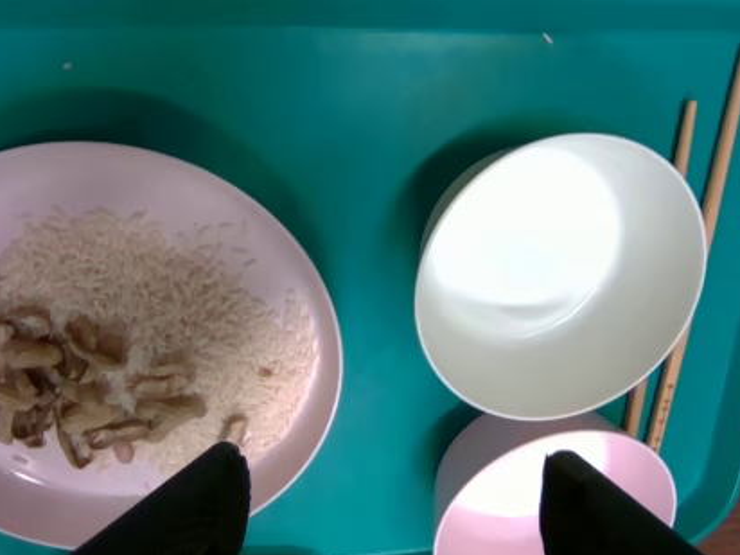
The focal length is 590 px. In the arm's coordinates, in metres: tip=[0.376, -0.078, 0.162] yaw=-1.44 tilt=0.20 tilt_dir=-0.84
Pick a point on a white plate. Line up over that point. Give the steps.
White plate: pixel (13, 487)
Where the gripper would land: (330, 216)
Gap right in the picture ≈ -0.145 m
Gap up in the picture ≈ -0.117 m
Picture right, in the arm's axes = (cos(yaw), sin(yaw)) = (cos(-1.44), sin(-1.44)) = (0.130, -0.991)
Picture up, in the arm's axes = (-sin(yaw), cos(yaw)) = (0.991, 0.130)
Move = gap right × picture right + gap up × picture up = -0.145 × (0.130, -0.991) + (-0.117) × (0.991, 0.130) = (-0.135, 0.128) m
Target = tip + move = (0.376, -0.078) + (-0.135, 0.128) = (0.241, 0.050) m
Distance to move = √((-0.135)² + 0.128²) = 0.186 m
Already lined up (within 0.02 m)? 0.186 ≥ 0.02, so no
